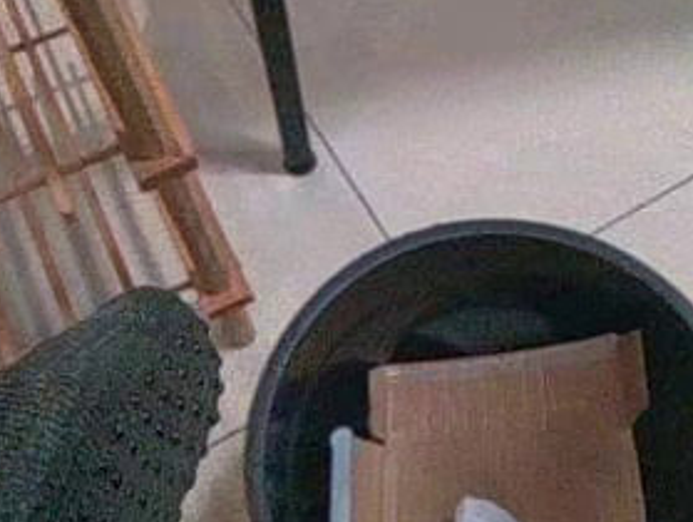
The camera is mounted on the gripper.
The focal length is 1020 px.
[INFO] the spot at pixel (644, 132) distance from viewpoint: 82.7 centimeters
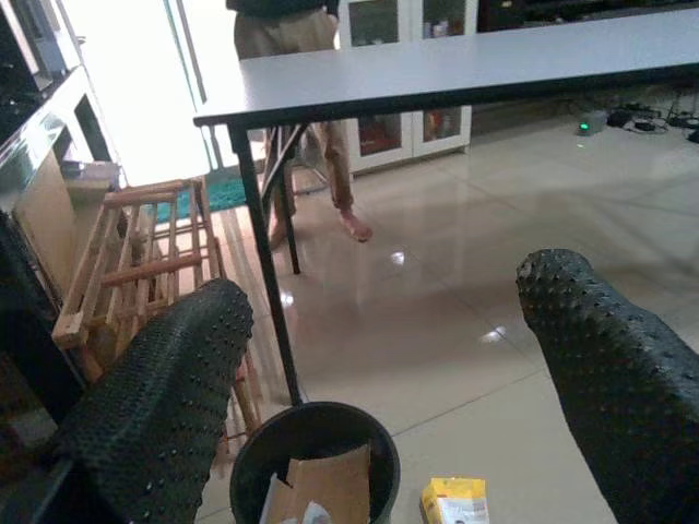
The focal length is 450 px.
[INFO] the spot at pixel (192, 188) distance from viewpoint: 104.0 centimeters
